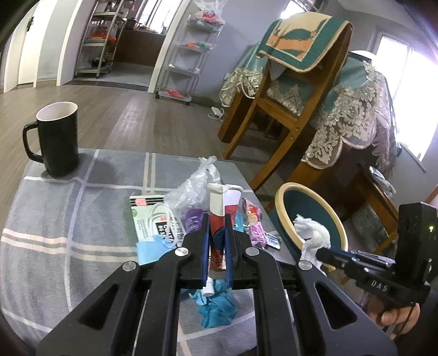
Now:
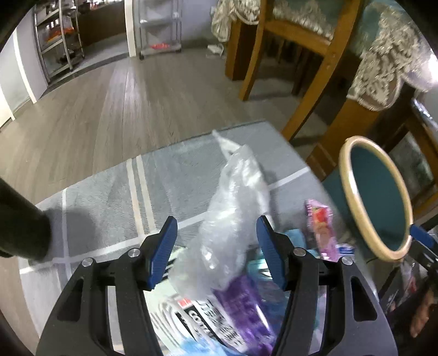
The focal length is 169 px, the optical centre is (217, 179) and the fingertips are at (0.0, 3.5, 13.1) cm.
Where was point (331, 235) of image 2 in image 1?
[258, 221]
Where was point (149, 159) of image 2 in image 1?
[160, 156]
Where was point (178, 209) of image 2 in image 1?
[170, 183]
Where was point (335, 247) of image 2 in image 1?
[261, 229]
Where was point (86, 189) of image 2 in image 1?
[116, 155]
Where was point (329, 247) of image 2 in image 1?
[257, 226]
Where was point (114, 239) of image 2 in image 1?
[126, 183]
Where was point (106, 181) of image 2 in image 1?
[130, 156]
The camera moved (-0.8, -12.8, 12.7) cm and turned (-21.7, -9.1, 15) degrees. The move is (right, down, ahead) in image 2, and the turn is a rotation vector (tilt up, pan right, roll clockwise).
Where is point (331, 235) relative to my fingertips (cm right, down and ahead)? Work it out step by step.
Match in image 1: (258, 221)
Lens distortion: too large to triangulate
Depth by eye ≈ 15.5 cm
Right of the camera ≈ 13.2 cm
Down from the camera ≈ 6.6 cm
From the fingertips = (right, down, depth) − fingertips = (13.2, 6.6, 15.5) − (0.0, 3.5, 13.1) = (13.2, 3.1, 2.4) cm
Between the fingers? no
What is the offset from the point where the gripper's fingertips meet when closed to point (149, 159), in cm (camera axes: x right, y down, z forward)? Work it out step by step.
Match in image 1: (160, 156)
Lens distortion: small
Without the rotation = (160, 156) rotated by (21.7, 9.1, -15) degrees = (171, 101)
Disparity in y = 101 − 159 = -58 px
Pixels from centre = 101 − 179 = -78 px
Depth = (focal length × move down − pixels from centre × move ahead) / disparity = (169 × (-12.8) − (-78) × 12.7) / (-58) = (-2163.2 − (-990.6)) / (-58) = -1172.6 / (-58) = 20.2 cm
Right of the camera ≈ -8.6 cm
Down from the camera ≈ -2.6 cm
From the fingertips = (right, down, depth) − fingertips = (-8.6, -2.6, 20.2) − (0.0, 3.5, 13.1) = (-8.6, -6.1, 7.1) cm
Between the fingers? no
